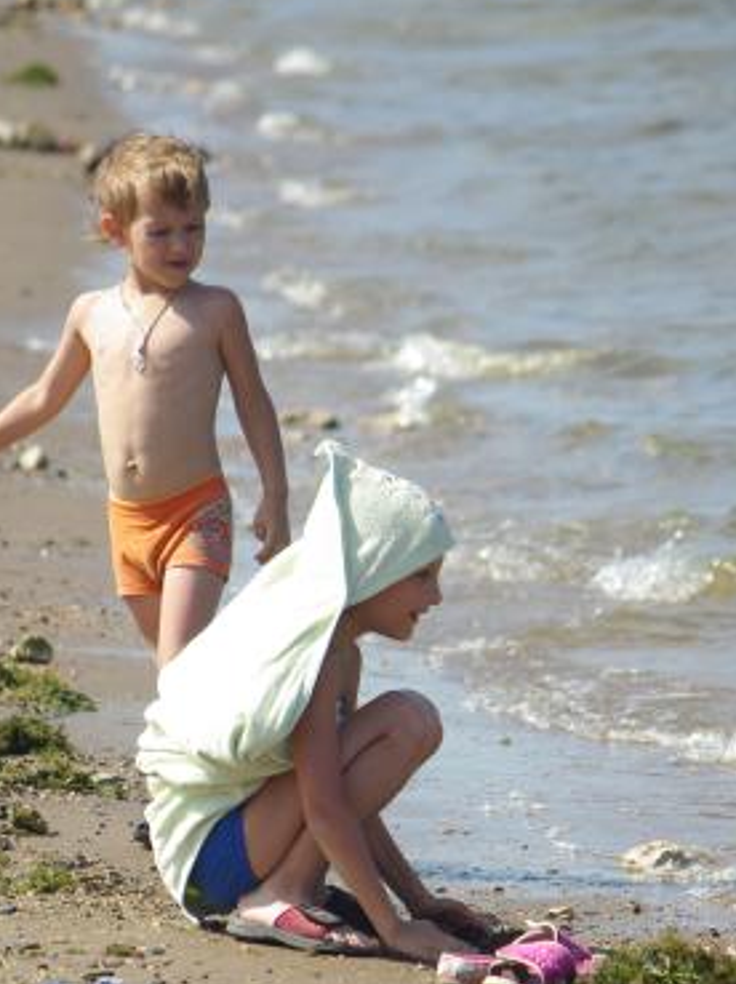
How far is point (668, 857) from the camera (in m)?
13.48
